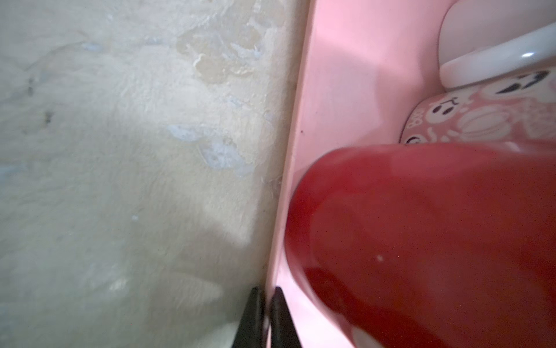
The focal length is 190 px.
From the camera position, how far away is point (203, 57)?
89mm

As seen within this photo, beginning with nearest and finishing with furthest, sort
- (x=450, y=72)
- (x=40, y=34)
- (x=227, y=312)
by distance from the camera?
(x=40, y=34) < (x=227, y=312) < (x=450, y=72)

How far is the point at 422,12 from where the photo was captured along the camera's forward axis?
134 mm

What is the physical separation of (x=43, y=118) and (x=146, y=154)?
35 mm

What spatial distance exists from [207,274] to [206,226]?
0.021 m

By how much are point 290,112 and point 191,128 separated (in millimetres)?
50

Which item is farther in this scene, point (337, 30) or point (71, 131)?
point (337, 30)

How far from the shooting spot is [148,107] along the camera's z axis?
82 millimetres

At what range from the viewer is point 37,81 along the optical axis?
0.228 feet

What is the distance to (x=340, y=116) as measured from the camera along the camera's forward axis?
0.114 metres

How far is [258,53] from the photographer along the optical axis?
9.7 cm

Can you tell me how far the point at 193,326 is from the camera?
89 mm

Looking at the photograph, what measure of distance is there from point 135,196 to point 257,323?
0.218ft

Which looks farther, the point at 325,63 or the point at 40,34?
the point at 325,63

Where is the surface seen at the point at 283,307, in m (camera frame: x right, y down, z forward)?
(0.007, 0.052, 0.078)

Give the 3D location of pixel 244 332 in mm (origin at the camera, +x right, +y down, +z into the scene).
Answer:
(-8, 54, 69)

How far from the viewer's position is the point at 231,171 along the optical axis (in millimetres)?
94

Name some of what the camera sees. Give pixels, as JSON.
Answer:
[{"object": "red mug", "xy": [421, 240]}]
